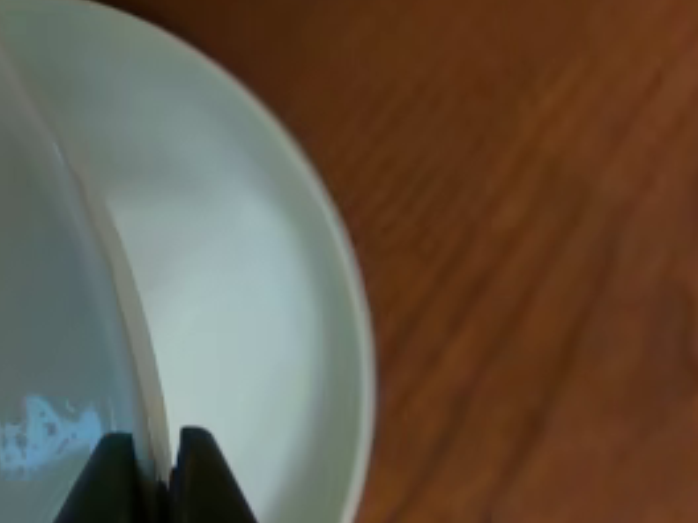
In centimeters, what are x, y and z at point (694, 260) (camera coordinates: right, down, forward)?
(7.9, -0.1, 22.8)

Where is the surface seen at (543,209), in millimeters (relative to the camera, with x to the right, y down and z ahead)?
(45, -13, 224)

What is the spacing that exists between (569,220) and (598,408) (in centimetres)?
4.4

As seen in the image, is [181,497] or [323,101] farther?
[323,101]

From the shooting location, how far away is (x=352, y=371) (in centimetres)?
20.6

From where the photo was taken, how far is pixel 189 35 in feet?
0.70

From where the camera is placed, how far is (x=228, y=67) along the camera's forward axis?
215 millimetres

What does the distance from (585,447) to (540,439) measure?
10 mm

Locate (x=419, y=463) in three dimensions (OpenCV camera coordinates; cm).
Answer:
(1.5, 4.7, 21.5)

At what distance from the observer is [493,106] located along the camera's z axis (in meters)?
0.22

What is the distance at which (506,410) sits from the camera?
0.719 ft

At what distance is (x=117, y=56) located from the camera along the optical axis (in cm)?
18.9

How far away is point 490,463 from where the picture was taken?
8.57 inches

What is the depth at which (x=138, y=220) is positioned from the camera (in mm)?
202

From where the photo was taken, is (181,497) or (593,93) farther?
(593,93)

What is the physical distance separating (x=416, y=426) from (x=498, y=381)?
2.2cm

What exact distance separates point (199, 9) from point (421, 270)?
8.7 centimetres

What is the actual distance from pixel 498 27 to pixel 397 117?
0.113 feet

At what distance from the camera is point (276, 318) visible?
0.683 feet
